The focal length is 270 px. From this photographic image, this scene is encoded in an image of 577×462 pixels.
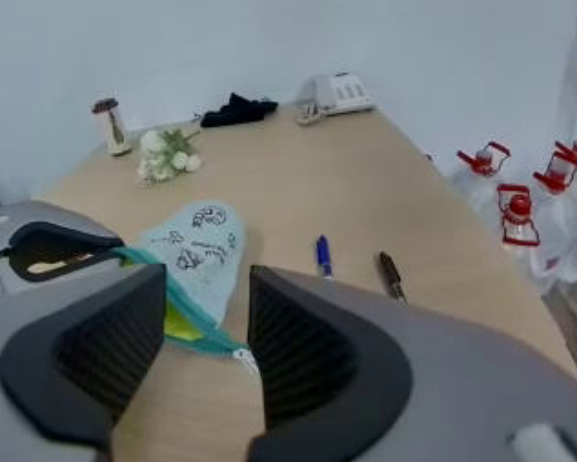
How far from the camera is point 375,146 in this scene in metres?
0.587

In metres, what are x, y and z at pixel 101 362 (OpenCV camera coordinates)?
(-0.053, 0.045, 0.074)

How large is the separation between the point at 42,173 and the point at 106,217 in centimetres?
108.0

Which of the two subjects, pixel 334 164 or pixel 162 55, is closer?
pixel 334 164

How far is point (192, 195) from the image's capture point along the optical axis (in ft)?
1.732

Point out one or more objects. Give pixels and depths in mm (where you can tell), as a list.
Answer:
- pens [324, 259]: 371 mm
- pouch [201, 237]

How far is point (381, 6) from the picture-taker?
70.2 cm

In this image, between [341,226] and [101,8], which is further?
[101,8]

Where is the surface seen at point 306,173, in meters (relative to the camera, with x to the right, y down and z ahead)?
(0.038, -0.110, 0.546)

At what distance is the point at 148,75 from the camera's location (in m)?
0.790

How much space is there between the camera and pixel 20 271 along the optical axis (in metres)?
0.145

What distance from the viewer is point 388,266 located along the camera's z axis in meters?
0.352

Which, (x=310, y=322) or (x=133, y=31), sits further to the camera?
(x=133, y=31)

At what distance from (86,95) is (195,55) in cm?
51.7

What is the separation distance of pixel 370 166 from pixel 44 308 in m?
0.543

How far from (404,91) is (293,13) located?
1.553ft

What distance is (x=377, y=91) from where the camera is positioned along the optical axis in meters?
0.891

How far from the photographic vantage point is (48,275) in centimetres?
15.9
